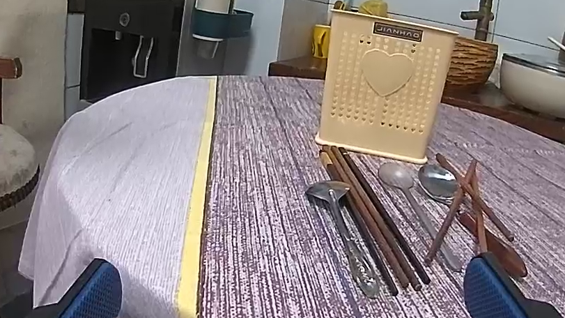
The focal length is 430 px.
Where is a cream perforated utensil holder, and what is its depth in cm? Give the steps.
Pixel: (386, 70)
Endpoints: (326, 75), (440, 98)
Apparent size = sqrt((440 - 326)^2 + (98 - 75)^2) = 116 px
Real size ≈ 13.0 cm
Depth = focal length * real size / apparent size = 430 * 13.0 / 116 = 48.2 cm
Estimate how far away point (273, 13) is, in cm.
114.8
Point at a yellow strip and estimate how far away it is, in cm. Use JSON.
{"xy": [196, 215], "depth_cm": 29.7}
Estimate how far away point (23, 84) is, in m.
0.917
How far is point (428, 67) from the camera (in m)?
0.442
